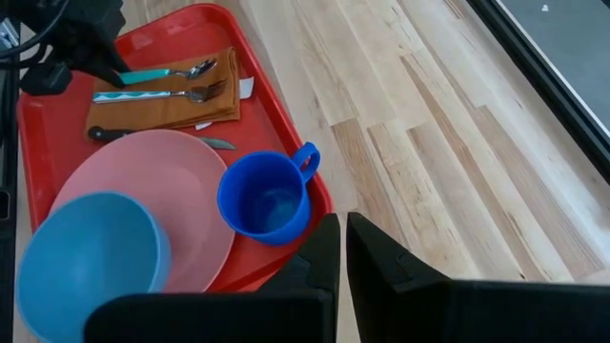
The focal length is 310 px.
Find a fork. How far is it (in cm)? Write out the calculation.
Position in the image: (200, 94)
Opposite edges: (96, 102), (223, 90)
Span in pixels = sqrt((223 - 96)^2 + (102 - 90)^2) = 128 px
Real span: about 19.5 cm
Depth = focal length * real span / span in pixels = 310 * 19.5 / 128 = 47.2 cm
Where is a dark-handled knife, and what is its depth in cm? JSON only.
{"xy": [102, 134], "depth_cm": 43.1}
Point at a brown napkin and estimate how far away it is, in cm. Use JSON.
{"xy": [168, 113], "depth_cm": 44.2}
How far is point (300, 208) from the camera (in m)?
0.302
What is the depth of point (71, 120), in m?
0.466
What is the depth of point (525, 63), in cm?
41.7
